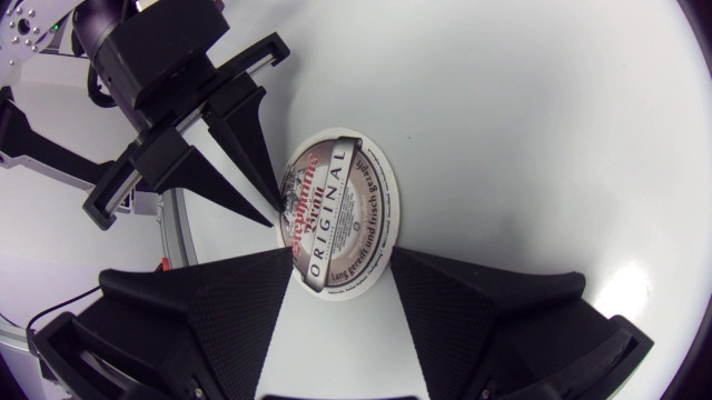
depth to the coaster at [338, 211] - 5.6 inches
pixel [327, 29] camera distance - 6.6 inches
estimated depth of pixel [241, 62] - 5.4 inches
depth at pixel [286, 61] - 7.8 inches
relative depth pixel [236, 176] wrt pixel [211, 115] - 4.2 inches
